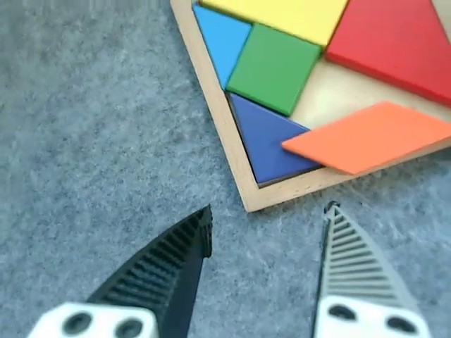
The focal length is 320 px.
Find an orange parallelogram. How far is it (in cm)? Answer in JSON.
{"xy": [382, 133], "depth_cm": 13.6}
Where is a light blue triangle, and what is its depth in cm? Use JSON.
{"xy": [224, 33], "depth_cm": 16.1}
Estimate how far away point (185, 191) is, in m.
0.17
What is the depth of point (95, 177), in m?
0.18
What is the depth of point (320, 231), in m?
0.16
